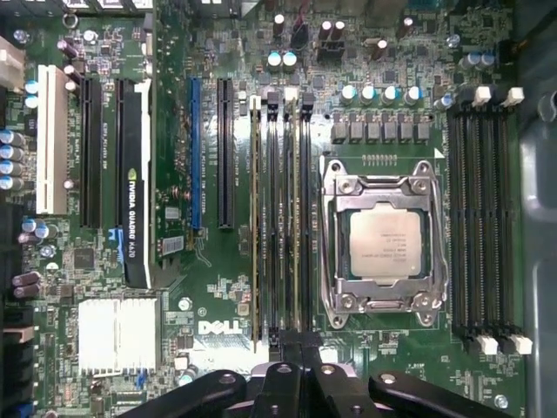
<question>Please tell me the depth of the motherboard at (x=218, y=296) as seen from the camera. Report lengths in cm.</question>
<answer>21 centimeters</answer>
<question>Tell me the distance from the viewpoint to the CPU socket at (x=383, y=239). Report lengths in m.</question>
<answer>0.21 meters</answer>
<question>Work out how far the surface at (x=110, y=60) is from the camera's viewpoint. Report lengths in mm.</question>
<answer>213 millimeters</answer>
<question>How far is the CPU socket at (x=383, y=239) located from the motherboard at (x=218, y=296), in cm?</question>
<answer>11 centimeters</answer>
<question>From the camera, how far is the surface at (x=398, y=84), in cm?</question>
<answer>22 centimeters</answer>
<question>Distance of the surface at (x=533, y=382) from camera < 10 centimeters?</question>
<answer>no</answer>
